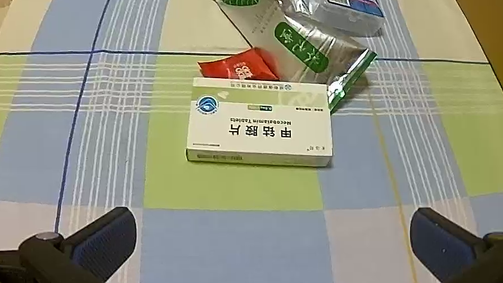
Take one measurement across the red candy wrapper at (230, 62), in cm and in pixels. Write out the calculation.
Actual span ~ 6.2 cm
Endpoints: (201, 62), (266, 64)
Span in pixels = sqrt((266 - 201)**2 + (64 - 62)**2) = 65 px
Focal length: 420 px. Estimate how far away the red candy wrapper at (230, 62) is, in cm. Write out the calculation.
Distance from the camera = focal length * actual span / span in pixels = 420 * 6.2 / 65 = 40.1 cm
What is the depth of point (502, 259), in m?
0.08
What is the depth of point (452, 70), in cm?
45.7
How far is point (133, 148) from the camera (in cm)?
34.6
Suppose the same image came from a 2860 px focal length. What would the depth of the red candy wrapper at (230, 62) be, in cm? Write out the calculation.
Distance from the camera = focal length * actual span / span in pixels = 2860 * 6.2 / 65 = 272.8 cm
